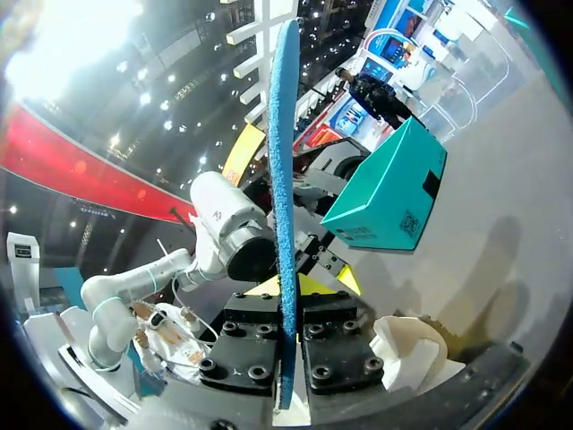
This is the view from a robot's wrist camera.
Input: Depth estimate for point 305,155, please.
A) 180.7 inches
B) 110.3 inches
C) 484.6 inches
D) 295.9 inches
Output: B) 110.3 inches
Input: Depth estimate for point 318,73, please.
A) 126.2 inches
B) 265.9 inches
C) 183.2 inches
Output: B) 265.9 inches
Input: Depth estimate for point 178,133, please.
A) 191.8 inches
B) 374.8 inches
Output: A) 191.8 inches
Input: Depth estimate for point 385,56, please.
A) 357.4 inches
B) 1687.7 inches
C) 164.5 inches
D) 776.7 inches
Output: C) 164.5 inches
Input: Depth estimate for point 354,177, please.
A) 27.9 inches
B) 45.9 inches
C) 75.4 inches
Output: A) 27.9 inches
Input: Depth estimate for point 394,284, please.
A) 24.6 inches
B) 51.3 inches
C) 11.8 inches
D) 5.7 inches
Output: C) 11.8 inches
